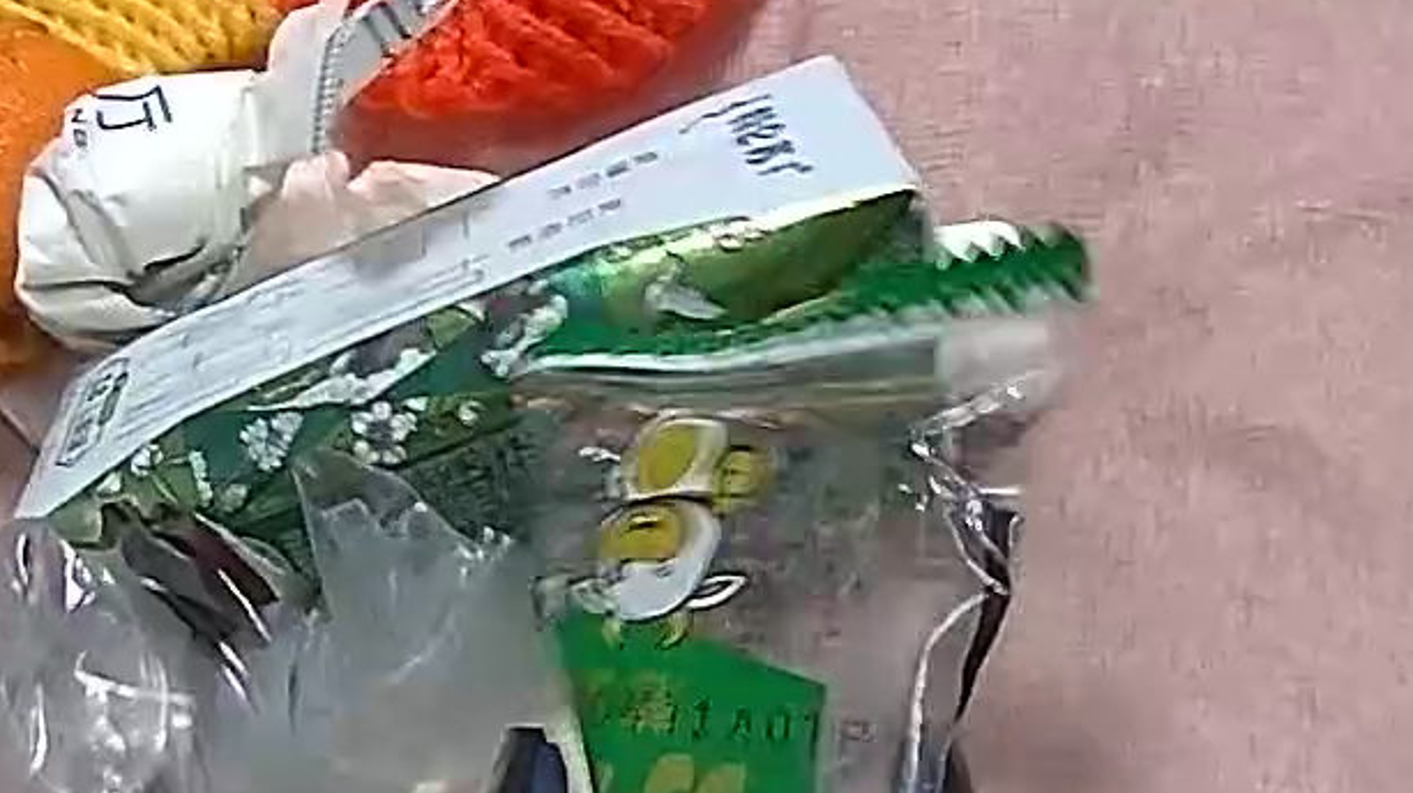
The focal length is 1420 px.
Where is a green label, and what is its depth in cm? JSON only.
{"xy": [699, 729], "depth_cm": 10.7}
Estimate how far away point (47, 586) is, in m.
0.13
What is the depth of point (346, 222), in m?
0.20
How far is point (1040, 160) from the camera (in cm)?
21.0
